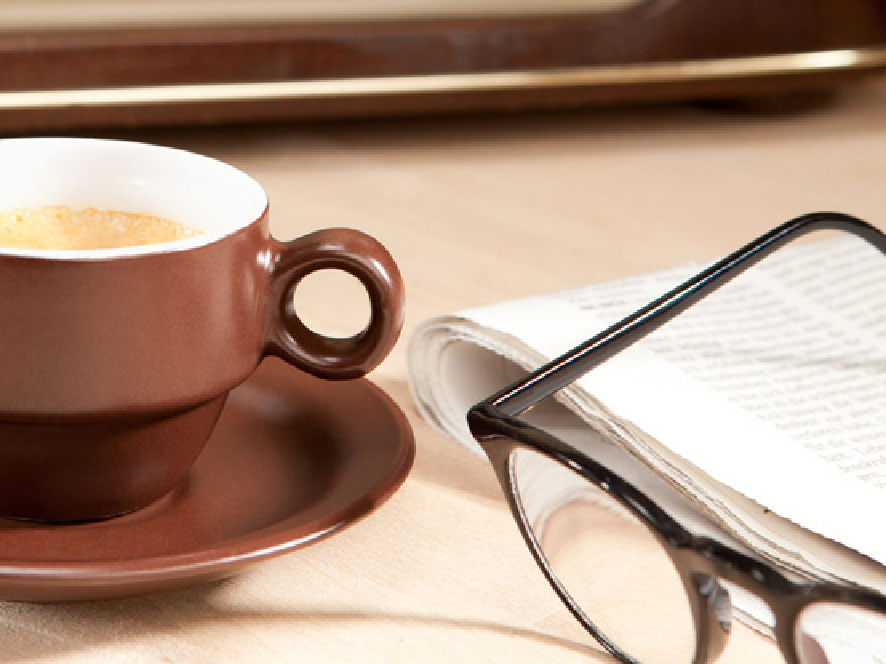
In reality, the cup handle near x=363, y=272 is 2.0 cm wide.
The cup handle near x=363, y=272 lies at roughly 42.6 cm from the camera.
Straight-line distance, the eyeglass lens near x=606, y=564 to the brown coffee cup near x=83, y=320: 9.4 cm.
